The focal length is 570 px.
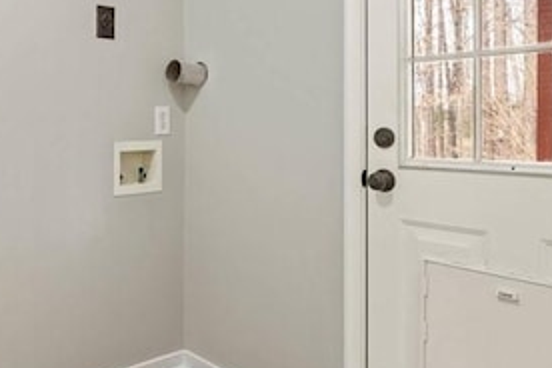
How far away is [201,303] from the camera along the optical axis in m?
2.53

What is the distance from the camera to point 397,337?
6.38 ft

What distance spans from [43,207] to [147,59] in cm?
76

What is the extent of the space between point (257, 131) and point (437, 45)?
2.33 feet

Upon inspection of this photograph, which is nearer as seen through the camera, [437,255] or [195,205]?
[437,255]

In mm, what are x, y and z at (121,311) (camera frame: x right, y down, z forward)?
(-646, 527, 2325)

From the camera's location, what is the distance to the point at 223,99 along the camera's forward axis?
92.7 inches

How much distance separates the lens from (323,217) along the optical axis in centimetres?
209

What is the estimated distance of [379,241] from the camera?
1948 mm

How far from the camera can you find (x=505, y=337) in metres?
1.75

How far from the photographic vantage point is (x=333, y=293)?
208 centimetres

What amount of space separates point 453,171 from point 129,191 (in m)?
1.20

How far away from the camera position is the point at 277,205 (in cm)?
222

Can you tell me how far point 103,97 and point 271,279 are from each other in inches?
37.5

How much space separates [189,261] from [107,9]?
1.15 metres

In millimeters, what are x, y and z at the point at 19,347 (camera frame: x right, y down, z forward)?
(-933, 600, 1967)

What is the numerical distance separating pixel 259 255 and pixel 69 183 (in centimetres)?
78

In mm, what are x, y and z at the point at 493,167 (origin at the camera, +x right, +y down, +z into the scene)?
(548, -52, 1730)

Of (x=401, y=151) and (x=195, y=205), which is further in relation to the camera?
(x=195, y=205)

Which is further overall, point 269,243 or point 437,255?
point 269,243

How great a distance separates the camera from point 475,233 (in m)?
1.77
